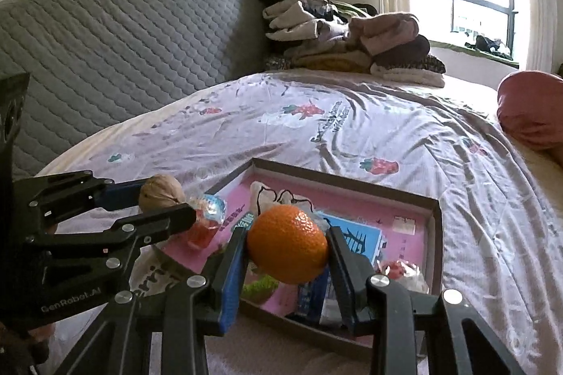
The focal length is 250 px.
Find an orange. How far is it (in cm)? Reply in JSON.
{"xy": [285, 243], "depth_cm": 10.2}
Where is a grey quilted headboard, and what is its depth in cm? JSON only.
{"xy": [109, 49], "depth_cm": 59.3}
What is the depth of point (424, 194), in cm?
35.9
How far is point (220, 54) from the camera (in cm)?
106.1
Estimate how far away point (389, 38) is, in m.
0.993
